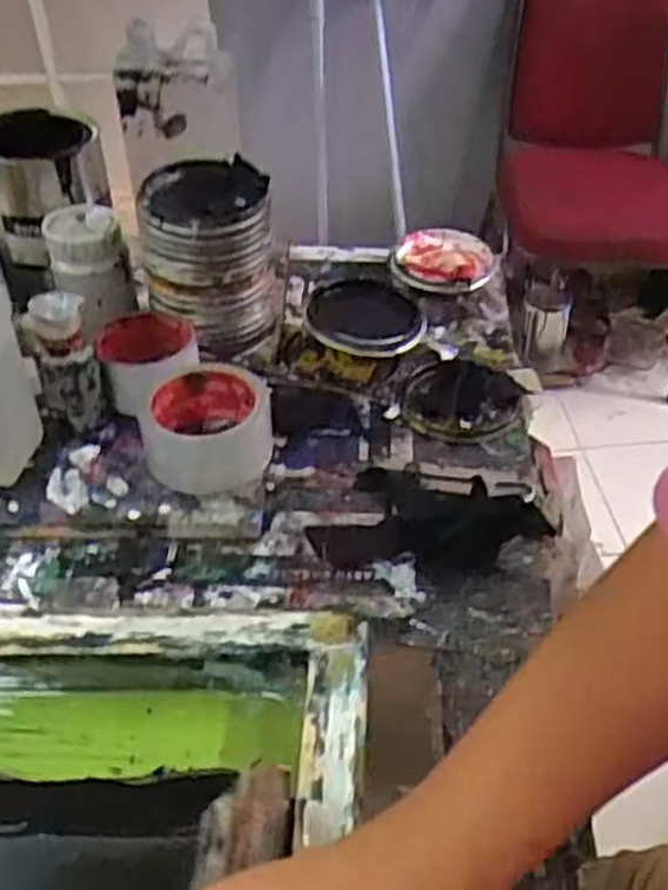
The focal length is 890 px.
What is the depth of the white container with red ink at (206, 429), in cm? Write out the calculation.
Endpoints: (139, 428), (272, 428)
Actual size: about 10.1 cm
Size in the image = 272 - 139 = 133 px
Depth = focal length * actual size / size in the image = 890 * 10.1 / 133 = 67.6 cm
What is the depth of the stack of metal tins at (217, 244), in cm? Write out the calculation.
Endpoints: (219, 158), (219, 359)
Actual size: about 16.8 cm
Size in the image = 359 - 158 = 201 px
Depth = focal length * actual size / size in the image = 890 * 16.8 / 201 = 74.4 cm
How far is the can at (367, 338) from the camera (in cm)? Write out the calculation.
Endpoints: (302, 326), (426, 326)
Actual size: about 10.8 cm
Size in the image = 426 - 302 = 124 px
Depth = focal length * actual size / size in the image = 890 * 10.8 / 124 = 77.5 cm
